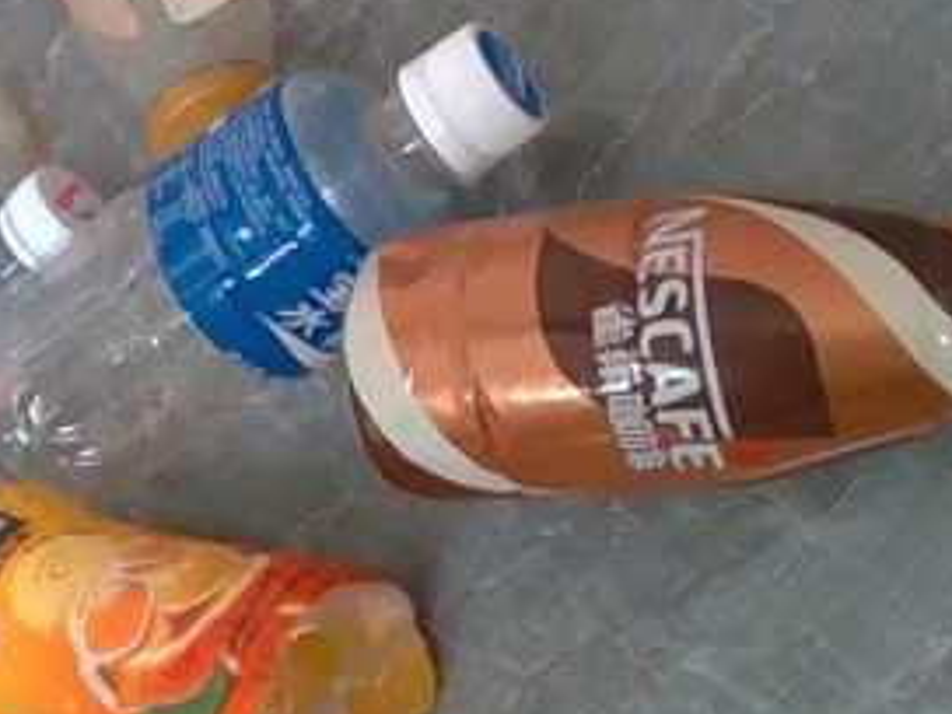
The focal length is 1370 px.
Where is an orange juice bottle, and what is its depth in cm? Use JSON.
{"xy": [159, 659], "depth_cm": 29.2}
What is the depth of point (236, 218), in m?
0.309
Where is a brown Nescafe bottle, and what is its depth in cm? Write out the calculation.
Position in the image: (754, 344)
Opposite edges: (824, 207), (842, 451)
Size in pixels = sqrt((842 - 824)^2 + (451 - 207)^2) = 245 px
Real size: about 4.3 cm
Depth = focal length * real size / size in pixels = 1370 * 4.3 / 245 = 24.0 cm
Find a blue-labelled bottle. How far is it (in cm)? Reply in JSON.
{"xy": [229, 257], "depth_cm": 31.1}
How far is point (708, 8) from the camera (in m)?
0.319
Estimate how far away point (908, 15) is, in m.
0.289
